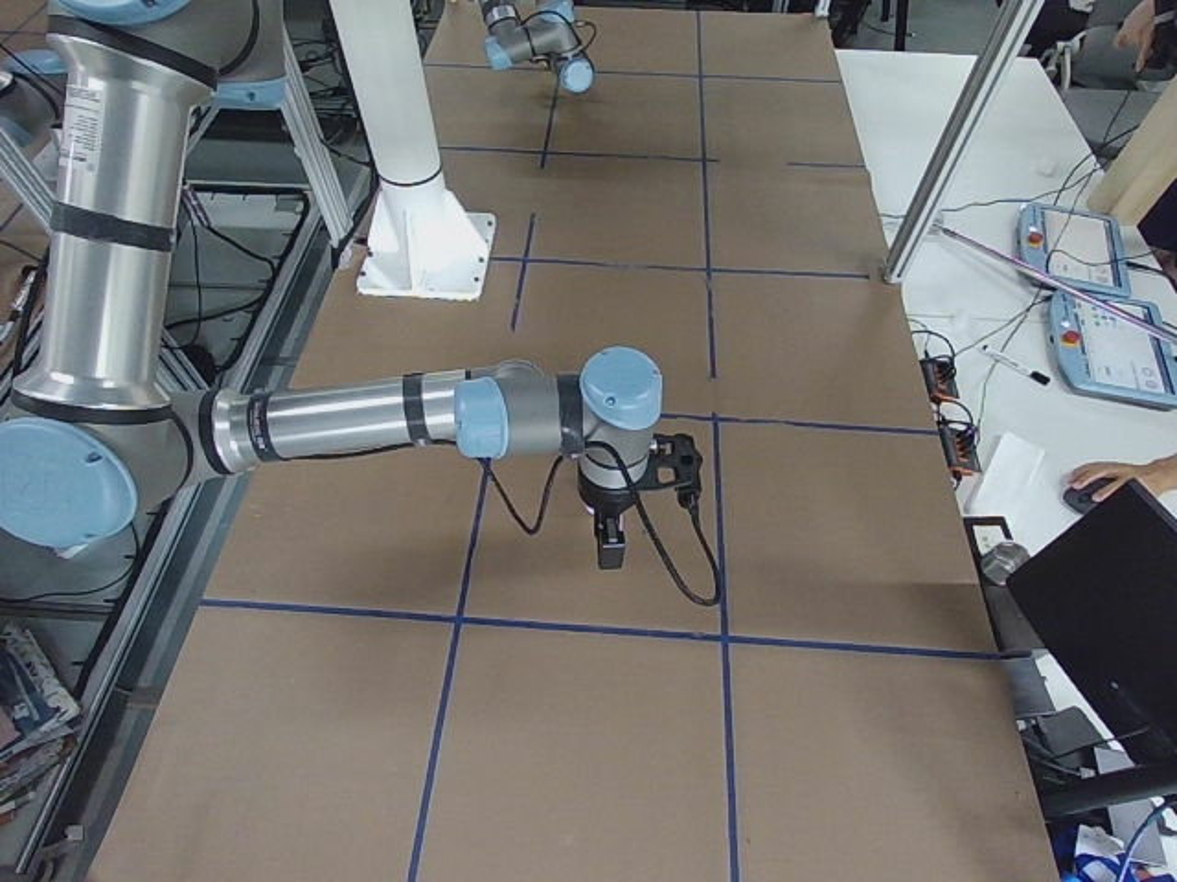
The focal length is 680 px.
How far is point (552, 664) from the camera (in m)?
0.98
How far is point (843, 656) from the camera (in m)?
0.99
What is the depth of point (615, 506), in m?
0.75
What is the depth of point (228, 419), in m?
0.71
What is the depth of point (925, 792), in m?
0.89
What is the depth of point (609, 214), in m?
1.58
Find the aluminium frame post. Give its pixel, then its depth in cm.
(1003, 43), 103.0 cm
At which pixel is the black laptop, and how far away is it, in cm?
(1098, 599), 83.9 cm
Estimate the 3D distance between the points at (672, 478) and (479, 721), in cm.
47.6
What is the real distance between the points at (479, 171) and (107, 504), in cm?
131.4
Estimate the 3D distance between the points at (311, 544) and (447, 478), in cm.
23.9
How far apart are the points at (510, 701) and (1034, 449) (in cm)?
109.4
